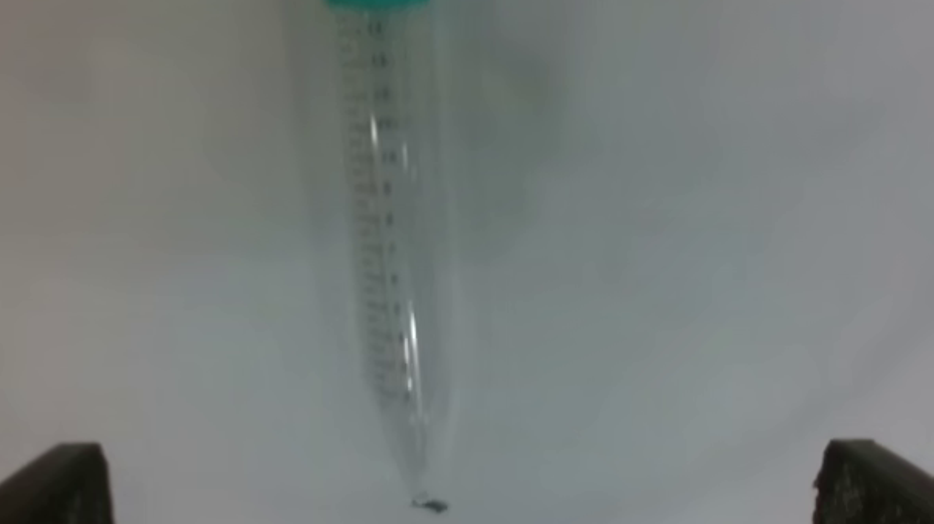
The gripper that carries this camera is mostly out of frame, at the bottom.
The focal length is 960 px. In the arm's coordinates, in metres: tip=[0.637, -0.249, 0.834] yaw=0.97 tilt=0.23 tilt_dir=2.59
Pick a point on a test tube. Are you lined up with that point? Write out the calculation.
Test tube: at (388, 199)
Going straight down, the gripper lands at: (435, 331)
Error right in the image ~ -0.010 m
Error up in the image ~ 0.029 m
Image right, in the arm's axes = (cos(yaw), sin(yaw)) = (cos(0.97), sin(0.97)) = (0.565, 0.825)
Image up, in the arm's axes = (-sin(yaw), cos(yaw)) = (-0.825, 0.565)
Move = error right * image right + error up * image up = -0.010 * (0.565, 0.825) + 0.029 * (-0.825, 0.565) = (-0.030, 0.008) m
Target = tip + move = (0.637, -0.249) + (-0.030, 0.008) = (0.607, -0.241) m
Length of the move = sqrt((-0.030)**2 + 0.008**2) = 0.031 m
Lined up (within 0.02 m)? 0.031 >= 0.02, so no
